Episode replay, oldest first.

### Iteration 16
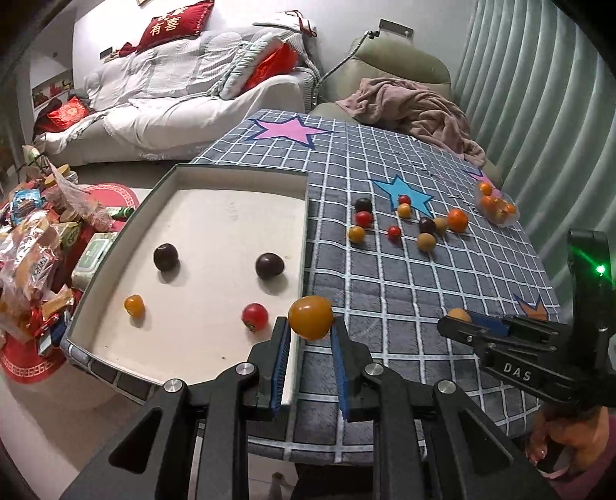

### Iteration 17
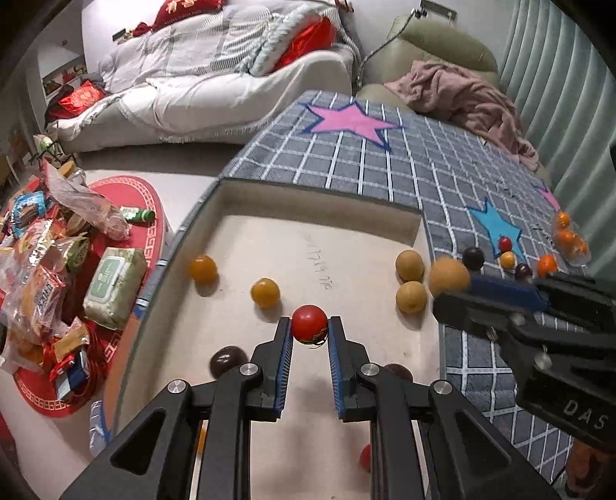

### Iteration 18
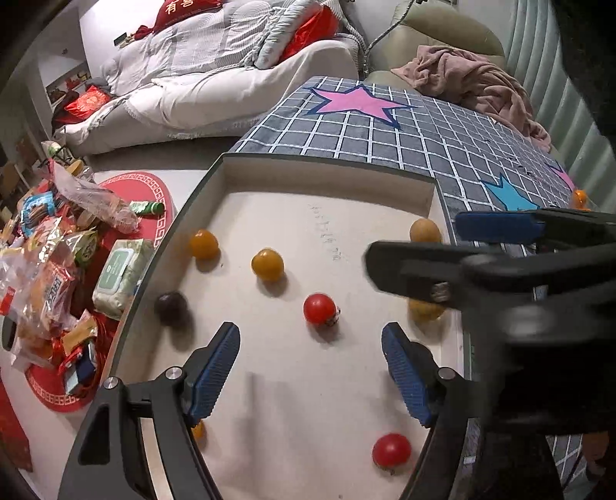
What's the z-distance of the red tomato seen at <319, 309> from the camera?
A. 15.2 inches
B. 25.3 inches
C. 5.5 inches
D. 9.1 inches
C.

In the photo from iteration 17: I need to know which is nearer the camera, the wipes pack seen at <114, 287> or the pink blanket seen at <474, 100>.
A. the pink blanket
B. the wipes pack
B.

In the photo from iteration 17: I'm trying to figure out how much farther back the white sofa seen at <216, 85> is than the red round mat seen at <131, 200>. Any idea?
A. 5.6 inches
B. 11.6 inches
B.

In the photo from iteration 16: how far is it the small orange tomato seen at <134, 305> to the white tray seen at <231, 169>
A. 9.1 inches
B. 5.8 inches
A.

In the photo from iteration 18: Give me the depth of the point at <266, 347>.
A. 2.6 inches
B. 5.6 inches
B.

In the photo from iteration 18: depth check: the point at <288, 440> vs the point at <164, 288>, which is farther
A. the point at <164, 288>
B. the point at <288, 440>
A.

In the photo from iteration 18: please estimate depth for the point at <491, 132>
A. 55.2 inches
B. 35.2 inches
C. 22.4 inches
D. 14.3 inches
D.

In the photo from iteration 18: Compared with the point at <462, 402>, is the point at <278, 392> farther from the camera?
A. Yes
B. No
A.

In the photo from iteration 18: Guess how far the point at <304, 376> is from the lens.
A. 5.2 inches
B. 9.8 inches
A.

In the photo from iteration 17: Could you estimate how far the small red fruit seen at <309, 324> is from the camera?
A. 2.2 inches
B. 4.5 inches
B.

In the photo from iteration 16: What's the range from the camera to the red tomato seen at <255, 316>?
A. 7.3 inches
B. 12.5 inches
A.

